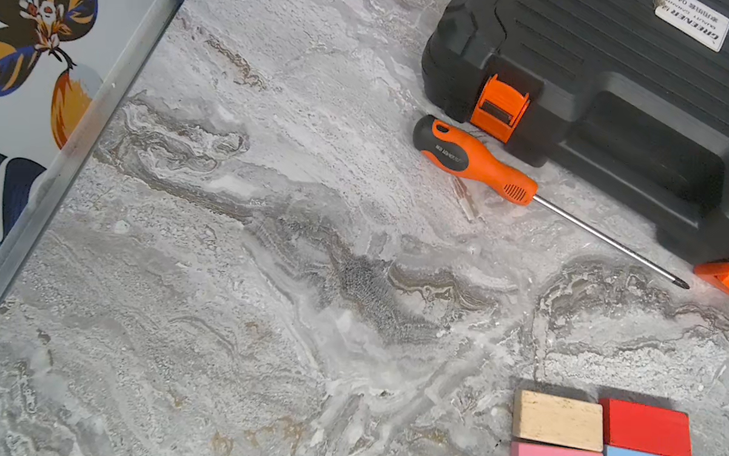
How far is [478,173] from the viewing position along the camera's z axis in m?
0.326

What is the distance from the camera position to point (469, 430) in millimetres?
271

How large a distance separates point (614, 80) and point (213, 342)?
341mm

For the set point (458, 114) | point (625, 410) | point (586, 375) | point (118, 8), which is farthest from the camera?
point (118, 8)

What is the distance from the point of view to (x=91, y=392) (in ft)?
0.929

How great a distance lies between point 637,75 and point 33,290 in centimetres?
45.9

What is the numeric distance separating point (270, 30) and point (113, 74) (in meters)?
0.155

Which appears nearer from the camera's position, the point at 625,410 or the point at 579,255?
the point at 625,410

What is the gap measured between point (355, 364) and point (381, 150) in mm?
169

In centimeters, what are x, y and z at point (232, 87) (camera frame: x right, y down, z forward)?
(-11.1, -11.2, 37.7)

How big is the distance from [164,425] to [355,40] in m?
0.336

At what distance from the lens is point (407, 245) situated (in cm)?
32.3

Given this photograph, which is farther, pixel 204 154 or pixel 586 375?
pixel 204 154

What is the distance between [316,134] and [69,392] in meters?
0.244

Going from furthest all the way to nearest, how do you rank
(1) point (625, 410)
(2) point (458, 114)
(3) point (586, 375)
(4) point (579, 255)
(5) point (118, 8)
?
(5) point (118, 8), (2) point (458, 114), (4) point (579, 255), (3) point (586, 375), (1) point (625, 410)

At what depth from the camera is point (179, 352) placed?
0.959 feet

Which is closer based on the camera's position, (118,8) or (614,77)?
(614,77)

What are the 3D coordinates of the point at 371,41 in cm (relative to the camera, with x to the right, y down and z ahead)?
(1.0, -16.4, 40.1)

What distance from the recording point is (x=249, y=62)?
0.387m

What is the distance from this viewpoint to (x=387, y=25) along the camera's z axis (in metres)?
0.409

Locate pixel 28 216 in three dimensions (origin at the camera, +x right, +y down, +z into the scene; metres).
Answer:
(-0.264, -0.006, 0.358)

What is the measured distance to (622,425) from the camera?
0.259 m

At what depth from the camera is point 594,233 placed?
12.58 inches
